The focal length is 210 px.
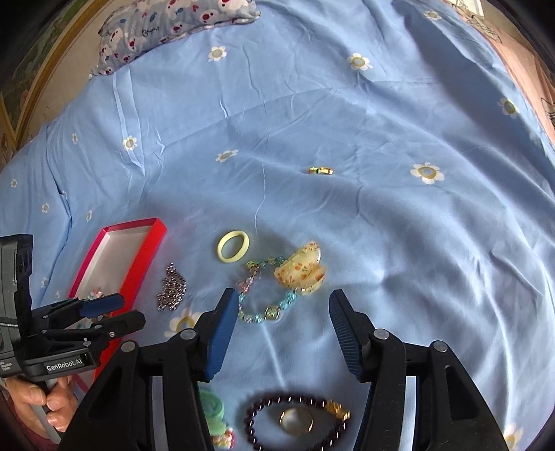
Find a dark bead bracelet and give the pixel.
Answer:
(294, 423)

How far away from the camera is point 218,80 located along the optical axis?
37.7cm

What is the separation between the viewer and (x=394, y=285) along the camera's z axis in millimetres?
151

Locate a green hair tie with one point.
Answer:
(213, 411)

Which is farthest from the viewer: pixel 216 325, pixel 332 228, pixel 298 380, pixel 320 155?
pixel 320 155

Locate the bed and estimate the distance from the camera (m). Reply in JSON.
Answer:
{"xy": [381, 121], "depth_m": 0.296}

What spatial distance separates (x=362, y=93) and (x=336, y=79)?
0.06 meters

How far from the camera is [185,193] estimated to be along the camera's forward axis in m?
0.33

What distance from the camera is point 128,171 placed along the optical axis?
45.9 centimetres

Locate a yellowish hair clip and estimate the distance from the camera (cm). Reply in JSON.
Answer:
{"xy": [303, 272], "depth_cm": 15.9}

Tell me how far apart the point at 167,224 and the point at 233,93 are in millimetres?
316

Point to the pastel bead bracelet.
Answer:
(263, 309)

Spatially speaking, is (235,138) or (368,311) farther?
(235,138)

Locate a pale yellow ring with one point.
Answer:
(233,245)

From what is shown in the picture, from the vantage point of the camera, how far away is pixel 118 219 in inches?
16.97

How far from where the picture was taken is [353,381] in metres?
0.11

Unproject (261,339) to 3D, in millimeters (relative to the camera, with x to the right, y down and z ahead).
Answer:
(-17, 80, 156)

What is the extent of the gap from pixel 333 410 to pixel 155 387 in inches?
6.26

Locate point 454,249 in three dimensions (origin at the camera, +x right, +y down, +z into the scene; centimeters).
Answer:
(14.5, 1.0, 13.6)

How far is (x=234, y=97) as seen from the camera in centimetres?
38.5

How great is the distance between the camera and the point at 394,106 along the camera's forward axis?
0.969ft

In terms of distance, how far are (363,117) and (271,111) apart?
0.18m

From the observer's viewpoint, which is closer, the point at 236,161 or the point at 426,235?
the point at 426,235
